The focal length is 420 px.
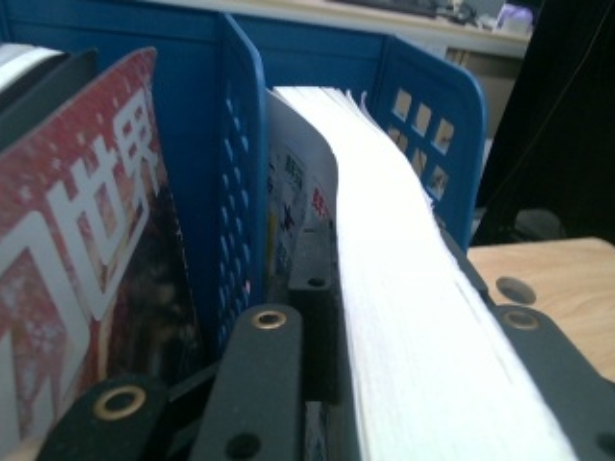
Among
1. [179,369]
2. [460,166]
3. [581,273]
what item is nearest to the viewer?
[460,166]

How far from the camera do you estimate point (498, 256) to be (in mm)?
555

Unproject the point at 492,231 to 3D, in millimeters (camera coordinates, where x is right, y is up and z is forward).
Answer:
(741, -4, 1629)

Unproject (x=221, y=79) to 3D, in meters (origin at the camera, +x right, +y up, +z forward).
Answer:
(-0.038, 0.068, 0.190)

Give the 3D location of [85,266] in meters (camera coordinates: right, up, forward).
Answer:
(-0.056, -0.009, 0.107)

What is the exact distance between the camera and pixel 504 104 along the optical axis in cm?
167.9

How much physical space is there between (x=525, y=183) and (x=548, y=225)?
21.5cm

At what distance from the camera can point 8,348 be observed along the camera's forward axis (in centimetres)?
7.8

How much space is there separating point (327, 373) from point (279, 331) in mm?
20

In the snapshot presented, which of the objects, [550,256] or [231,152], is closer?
[231,152]

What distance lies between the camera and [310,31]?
0.196 m

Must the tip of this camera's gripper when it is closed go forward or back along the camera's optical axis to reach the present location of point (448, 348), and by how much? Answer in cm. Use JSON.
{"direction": "back", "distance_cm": 4.9}

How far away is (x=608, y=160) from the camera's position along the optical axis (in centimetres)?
138.4

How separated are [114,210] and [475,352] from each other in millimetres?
107

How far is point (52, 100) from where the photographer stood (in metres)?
0.116

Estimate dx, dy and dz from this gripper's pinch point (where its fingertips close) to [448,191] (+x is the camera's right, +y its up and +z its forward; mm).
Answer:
(44, 24, 57)

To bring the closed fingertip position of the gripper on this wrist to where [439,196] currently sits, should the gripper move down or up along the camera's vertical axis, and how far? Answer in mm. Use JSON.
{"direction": "up", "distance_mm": 22}

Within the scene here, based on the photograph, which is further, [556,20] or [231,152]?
[556,20]

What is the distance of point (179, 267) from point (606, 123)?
161.9 centimetres

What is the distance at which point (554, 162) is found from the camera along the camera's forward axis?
145.8cm

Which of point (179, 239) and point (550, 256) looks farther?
point (550, 256)

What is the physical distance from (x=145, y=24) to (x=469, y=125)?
0.137m

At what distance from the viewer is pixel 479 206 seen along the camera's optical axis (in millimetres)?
1631

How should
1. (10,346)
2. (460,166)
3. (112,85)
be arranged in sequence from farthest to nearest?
(460,166) → (112,85) → (10,346)

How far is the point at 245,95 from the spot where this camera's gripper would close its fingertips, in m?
0.071

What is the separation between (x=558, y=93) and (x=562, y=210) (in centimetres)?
47.5

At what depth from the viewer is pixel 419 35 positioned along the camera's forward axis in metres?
1.428
